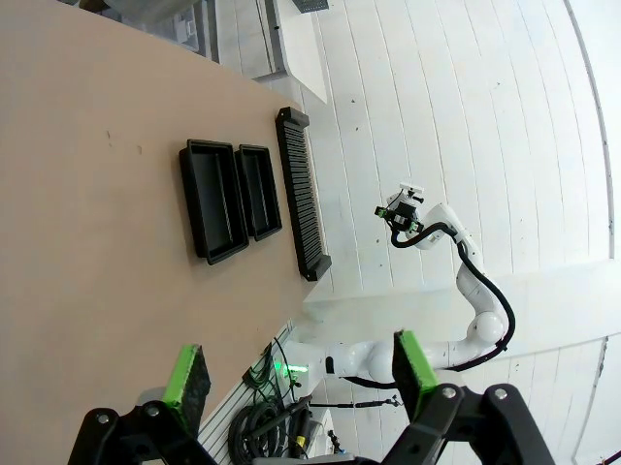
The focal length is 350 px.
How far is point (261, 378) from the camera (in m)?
0.95
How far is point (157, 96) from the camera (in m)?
0.45
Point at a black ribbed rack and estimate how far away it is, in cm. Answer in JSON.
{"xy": [313, 262], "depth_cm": 101.5}
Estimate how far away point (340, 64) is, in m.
1.99
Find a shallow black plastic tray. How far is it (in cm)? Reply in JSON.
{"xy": [208, 162], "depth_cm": 57.2}
